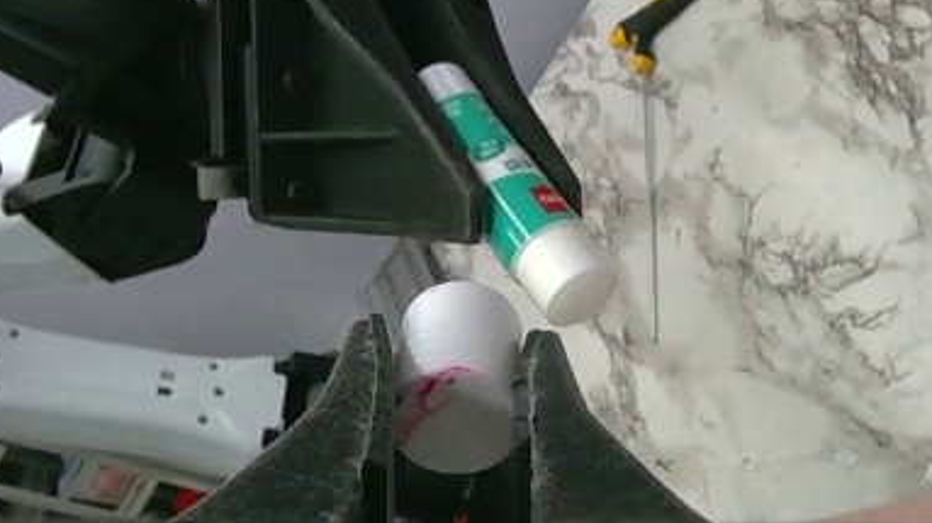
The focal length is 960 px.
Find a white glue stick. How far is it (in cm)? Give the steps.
Position in the image: (463, 332)
Opposite edges: (451, 473), (464, 284)
Apparent size = sqrt((464 - 451)**2 + (473 - 284)**2) = 189 px
True size ~ 2.7 cm
Distance from the camera = focal length * true size / apparent size = 960 * 2.7 / 189 = 13.7 cm
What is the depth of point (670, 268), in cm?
56.2
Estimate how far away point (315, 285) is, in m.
0.882
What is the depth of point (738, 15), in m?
0.602
